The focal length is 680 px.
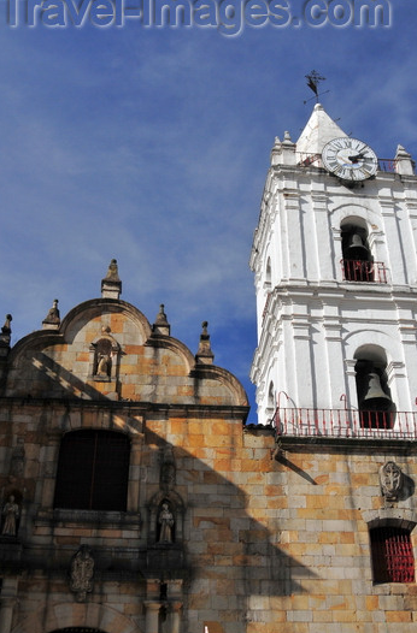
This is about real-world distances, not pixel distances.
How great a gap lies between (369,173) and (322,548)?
44.9 ft

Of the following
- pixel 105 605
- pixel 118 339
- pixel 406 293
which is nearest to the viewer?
pixel 105 605

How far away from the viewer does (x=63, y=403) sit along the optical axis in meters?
17.0

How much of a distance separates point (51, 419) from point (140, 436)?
2.26 meters

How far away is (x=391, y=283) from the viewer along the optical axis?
72.8 feet

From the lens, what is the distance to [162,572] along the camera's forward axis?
15.1 meters

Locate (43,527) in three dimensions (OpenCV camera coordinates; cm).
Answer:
(-380, 489, 1568)

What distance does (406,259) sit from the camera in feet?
75.0

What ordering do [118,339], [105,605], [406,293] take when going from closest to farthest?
[105,605]
[118,339]
[406,293]

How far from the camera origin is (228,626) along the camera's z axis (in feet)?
49.7

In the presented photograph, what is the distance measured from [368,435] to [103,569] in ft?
26.3

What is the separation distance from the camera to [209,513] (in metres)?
16.3

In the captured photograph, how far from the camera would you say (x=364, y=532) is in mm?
16362

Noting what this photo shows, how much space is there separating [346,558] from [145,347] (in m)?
7.30

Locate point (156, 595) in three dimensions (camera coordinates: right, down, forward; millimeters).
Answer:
(-1160, 6171, 15045)

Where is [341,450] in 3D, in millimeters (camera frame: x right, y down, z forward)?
(3384, 3414, 17257)

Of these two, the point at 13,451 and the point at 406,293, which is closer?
the point at 13,451

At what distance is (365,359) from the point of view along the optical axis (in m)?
21.5

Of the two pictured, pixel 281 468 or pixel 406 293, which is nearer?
pixel 281 468

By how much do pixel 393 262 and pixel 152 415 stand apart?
33.9ft

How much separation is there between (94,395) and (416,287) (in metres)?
11.3

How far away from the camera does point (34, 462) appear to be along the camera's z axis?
16405 mm

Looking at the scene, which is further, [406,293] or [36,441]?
[406,293]
